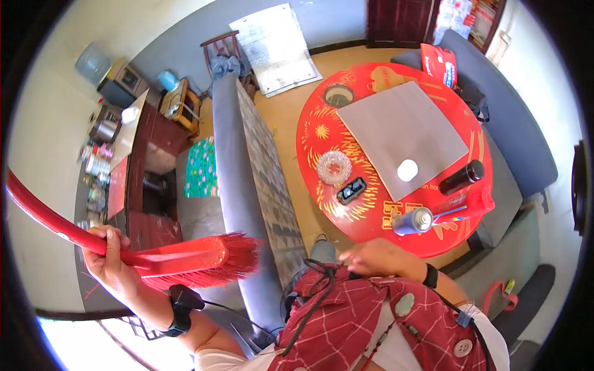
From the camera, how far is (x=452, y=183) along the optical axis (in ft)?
1.81

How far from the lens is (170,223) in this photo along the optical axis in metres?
1.06

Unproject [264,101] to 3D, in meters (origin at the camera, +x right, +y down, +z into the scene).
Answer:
(-0.398, -1.017, 2.085)

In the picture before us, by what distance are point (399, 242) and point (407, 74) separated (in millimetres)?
827

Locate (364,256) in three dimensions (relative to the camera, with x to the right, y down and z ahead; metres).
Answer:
(0.126, 0.131, 0.326)

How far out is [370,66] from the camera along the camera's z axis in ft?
2.60

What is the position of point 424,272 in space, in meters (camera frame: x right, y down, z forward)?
(0.236, 0.159, 0.270)

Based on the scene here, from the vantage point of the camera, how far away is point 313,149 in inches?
28.43

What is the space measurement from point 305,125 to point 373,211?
433 mm

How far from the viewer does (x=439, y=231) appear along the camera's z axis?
1.740ft

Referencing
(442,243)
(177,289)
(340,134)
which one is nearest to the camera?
(177,289)

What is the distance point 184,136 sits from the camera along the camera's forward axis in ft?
4.46

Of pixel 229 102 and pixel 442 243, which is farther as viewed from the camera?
pixel 229 102

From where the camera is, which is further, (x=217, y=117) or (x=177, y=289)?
(x=217, y=117)

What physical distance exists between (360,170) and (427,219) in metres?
0.32

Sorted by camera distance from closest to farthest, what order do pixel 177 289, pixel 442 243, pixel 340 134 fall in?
pixel 177 289 < pixel 442 243 < pixel 340 134

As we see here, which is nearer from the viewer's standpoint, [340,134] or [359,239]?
[359,239]

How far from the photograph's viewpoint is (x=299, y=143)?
0.75 metres

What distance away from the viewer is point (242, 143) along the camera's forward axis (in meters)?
0.69

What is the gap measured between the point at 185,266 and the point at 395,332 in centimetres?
30.3

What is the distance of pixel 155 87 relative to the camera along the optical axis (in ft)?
4.35

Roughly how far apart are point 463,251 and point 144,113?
2.30 meters

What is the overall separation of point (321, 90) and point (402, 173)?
519 mm
